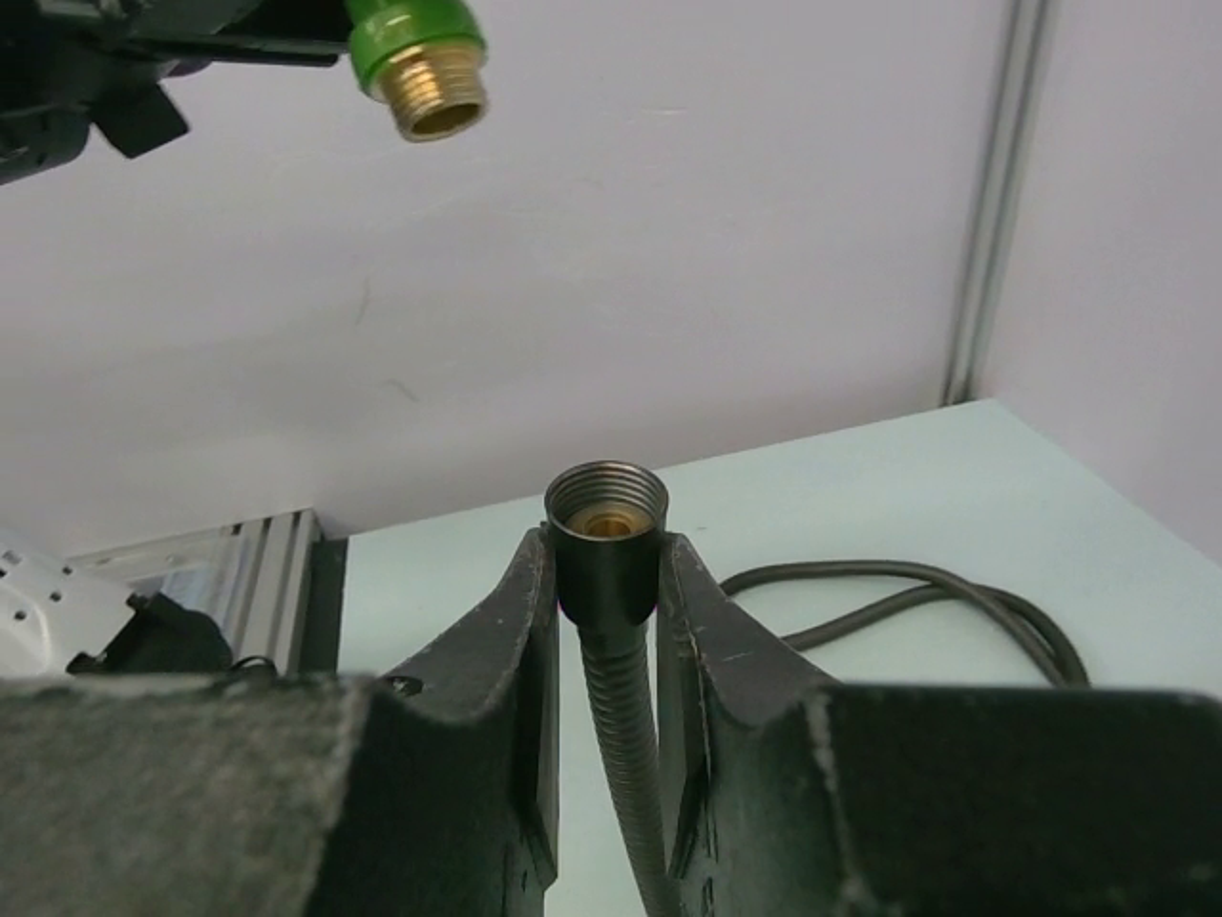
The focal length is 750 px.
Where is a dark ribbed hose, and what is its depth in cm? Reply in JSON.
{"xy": [617, 673], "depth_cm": 15.2}
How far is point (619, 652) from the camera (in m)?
0.148
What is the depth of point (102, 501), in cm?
71.3
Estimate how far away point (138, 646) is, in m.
0.424
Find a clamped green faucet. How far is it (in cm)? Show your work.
Position in the image: (417, 48)
Endpoints: (356, 70), (478, 70)
Span in pixels = 478 - 356 = 122 px
Physical span ~ 2.4 cm
Depth = focal length * physical span / span in pixels = 750 * 2.4 / 122 = 14.8 cm
